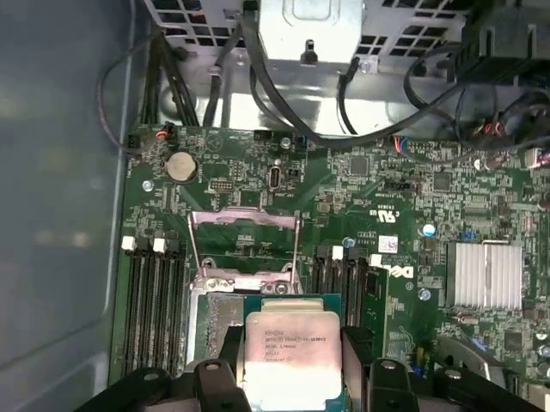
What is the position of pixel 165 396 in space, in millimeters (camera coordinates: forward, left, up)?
(100, 32, -55)

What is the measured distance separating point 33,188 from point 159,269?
99 mm

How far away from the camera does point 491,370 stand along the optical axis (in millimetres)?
170

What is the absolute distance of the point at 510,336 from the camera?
0.751ft

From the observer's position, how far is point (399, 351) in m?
0.229

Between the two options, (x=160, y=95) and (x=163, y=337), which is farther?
(x=160, y=95)

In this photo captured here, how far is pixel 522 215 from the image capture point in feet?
0.768

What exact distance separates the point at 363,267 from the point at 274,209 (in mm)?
71

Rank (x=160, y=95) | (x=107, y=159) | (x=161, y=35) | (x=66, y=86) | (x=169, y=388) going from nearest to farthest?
(x=169, y=388), (x=66, y=86), (x=107, y=159), (x=161, y=35), (x=160, y=95)

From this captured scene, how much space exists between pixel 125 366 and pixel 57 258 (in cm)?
9.8

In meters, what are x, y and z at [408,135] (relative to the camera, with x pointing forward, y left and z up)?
(0.251, -0.100, 0.055)

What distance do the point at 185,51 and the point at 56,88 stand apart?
117 millimetres

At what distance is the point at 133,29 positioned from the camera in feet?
0.785

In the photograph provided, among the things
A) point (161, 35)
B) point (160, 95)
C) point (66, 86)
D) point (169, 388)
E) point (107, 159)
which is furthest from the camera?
point (160, 95)

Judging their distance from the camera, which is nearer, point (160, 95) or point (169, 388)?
point (169, 388)

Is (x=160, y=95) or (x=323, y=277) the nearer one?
(x=323, y=277)

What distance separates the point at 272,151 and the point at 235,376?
0.517 ft

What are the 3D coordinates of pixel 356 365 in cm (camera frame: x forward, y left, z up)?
(12.5, -3.1, -5.7)

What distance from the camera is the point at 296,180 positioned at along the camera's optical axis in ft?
0.780

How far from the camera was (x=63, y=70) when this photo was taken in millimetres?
170

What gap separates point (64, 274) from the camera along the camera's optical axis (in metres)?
0.181

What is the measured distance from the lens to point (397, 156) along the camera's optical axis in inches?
9.39

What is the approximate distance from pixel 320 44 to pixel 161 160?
13.6 cm
